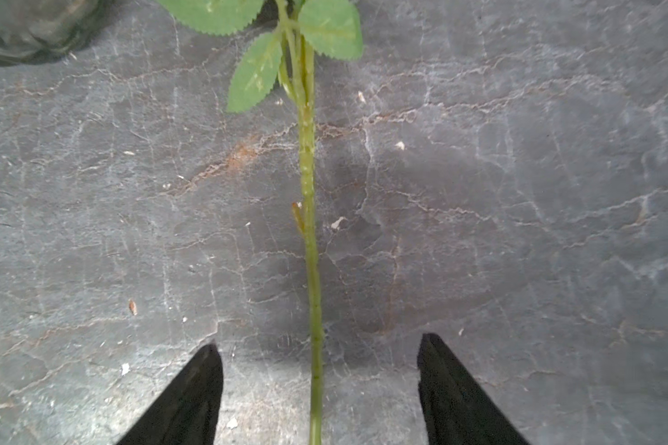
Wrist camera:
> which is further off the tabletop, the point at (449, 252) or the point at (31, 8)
the point at (31, 8)
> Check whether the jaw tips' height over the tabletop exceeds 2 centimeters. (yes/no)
yes
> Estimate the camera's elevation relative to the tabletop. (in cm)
about 15 centimeters
